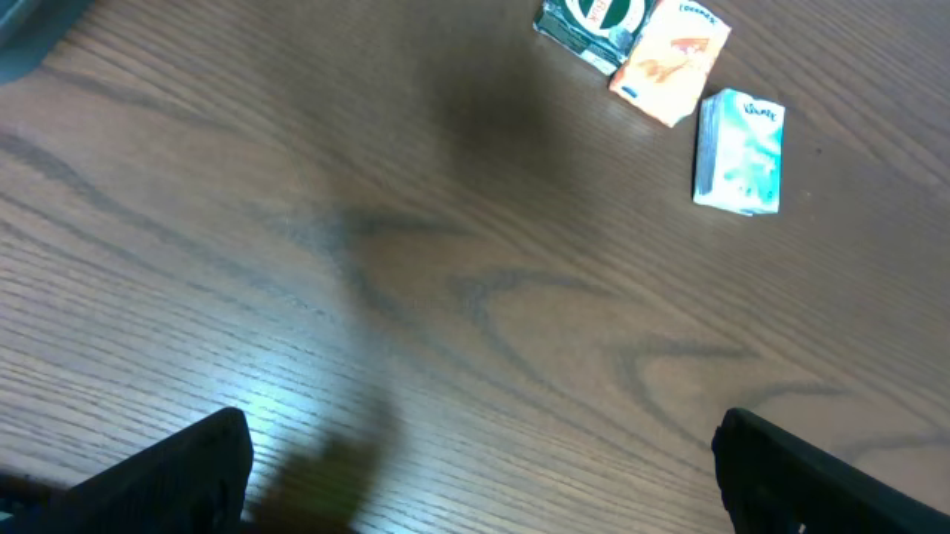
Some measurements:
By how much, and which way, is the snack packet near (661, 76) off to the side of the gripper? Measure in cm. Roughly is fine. right: 12 cm
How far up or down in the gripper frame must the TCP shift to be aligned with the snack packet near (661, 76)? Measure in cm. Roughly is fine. up: 5 cm
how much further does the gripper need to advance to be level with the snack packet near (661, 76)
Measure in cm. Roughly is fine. 25 cm
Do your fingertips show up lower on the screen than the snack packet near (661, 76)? yes
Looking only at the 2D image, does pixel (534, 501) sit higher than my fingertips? no
